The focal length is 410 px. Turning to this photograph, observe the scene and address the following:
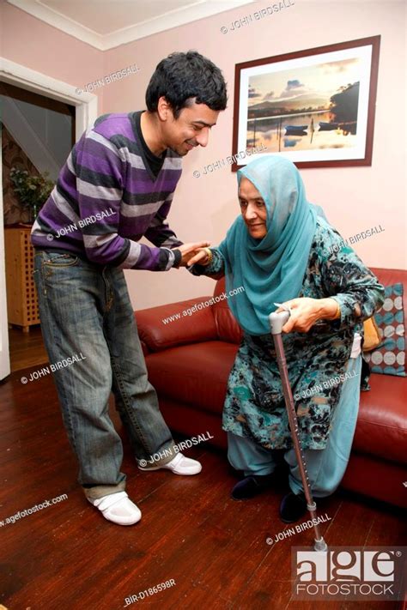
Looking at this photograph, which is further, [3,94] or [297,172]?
[3,94]

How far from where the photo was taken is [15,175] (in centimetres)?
461

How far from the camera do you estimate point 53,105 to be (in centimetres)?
458

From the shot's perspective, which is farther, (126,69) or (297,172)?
(126,69)

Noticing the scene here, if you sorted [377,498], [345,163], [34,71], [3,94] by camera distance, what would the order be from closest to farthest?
[377,498]
[345,163]
[34,71]
[3,94]

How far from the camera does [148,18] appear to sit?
2.82 meters

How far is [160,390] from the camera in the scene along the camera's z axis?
1940 millimetres

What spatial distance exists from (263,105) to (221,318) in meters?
1.31

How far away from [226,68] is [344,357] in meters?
2.09

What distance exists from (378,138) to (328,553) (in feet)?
6.32

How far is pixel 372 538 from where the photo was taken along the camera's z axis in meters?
1.38

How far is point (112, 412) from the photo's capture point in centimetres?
234

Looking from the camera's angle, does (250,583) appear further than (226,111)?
No

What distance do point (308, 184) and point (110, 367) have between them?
1.61m

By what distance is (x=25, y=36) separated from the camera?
2.67 m

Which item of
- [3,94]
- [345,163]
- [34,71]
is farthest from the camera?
[3,94]

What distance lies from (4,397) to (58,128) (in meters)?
3.47

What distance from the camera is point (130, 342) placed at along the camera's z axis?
163cm

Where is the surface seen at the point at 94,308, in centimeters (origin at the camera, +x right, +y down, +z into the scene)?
(-38, 1, 142)

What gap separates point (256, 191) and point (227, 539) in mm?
1146

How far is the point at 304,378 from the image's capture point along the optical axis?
1.42 m

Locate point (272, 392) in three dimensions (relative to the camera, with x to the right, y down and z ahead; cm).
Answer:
(25, 31, 148)

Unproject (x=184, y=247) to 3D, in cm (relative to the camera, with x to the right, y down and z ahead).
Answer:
(-7, -22, 155)
